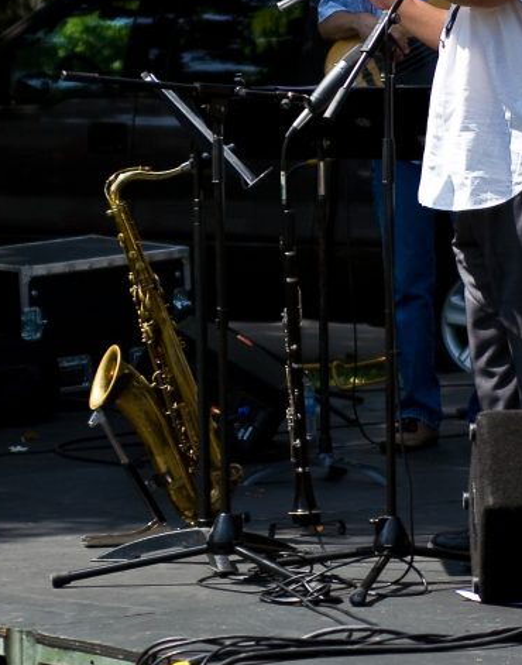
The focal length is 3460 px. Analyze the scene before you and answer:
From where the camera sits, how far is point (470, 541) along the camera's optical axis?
7.91 metres

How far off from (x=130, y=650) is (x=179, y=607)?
2.22ft

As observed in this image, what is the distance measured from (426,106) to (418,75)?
1.75 m

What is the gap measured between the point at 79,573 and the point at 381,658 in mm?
1423

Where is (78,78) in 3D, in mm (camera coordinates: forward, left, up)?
(8224, 434, 603)

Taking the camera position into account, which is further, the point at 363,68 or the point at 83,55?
the point at 83,55

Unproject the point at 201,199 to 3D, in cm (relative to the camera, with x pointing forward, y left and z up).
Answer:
(841, 15, 32)

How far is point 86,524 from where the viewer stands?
366 inches

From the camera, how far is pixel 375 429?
38.2 ft

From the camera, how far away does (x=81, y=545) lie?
879 centimetres

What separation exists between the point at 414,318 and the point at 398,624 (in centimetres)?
377

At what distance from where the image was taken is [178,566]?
8.30 metres

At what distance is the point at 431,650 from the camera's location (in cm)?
674

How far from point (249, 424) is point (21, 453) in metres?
0.87

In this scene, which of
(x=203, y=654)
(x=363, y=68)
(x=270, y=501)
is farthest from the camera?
(x=270, y=501)

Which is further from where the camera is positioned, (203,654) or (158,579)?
(158,579)

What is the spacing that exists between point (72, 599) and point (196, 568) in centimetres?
62

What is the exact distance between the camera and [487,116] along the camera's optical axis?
26.0 feet

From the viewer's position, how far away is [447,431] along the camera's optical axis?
11.5 m

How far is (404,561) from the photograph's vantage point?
822 centimetres

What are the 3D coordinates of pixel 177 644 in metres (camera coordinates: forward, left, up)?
(6.80, 0.16, -0.61)

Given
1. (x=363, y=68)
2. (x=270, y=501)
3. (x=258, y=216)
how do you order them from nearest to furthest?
(x=363, y=68) < (x=270, y=501) < (x=258, y=216)
